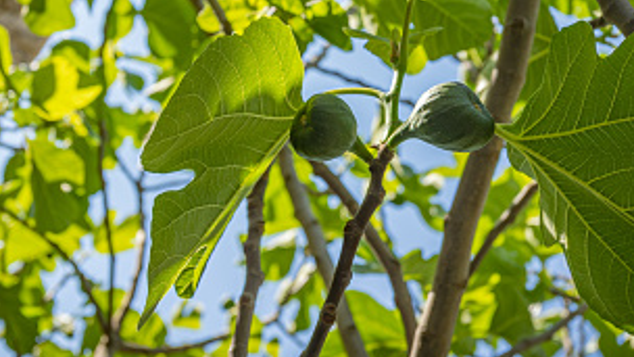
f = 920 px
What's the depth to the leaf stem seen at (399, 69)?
0.395 m
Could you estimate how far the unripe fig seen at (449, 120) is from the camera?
0.359 m
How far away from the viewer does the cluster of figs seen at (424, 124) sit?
0.363 m
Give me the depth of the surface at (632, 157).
0.363 m
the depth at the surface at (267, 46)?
0.378 m
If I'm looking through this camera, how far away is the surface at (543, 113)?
0.380 m
